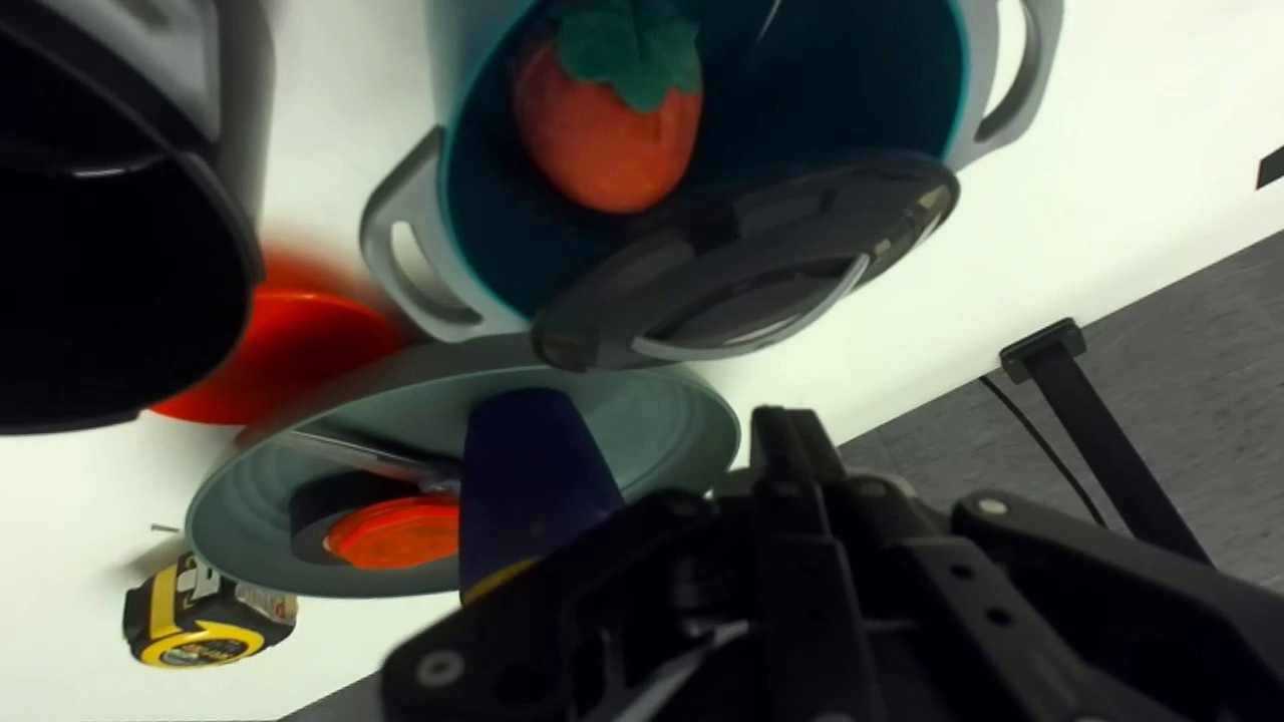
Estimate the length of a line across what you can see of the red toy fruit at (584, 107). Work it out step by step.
Real size ≈ 4.8 cm
Edge pixels: (513, 107), (702, 107)
Apparent size = 702 − 513 = 189 px
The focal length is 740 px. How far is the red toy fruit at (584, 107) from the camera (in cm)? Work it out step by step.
Distance from the camera = focal length × real size ÷ apparent size = 740 × 4.8 ÷ 189 = 18.8 cm
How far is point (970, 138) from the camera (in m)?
0.165
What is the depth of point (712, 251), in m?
0.155
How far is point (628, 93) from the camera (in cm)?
17.6
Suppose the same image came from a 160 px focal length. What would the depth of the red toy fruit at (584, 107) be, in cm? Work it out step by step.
Distance from the camera = focal length × real size ÷ apparent size = 160 × 4.8 ÷ 189 = 4.1 cm
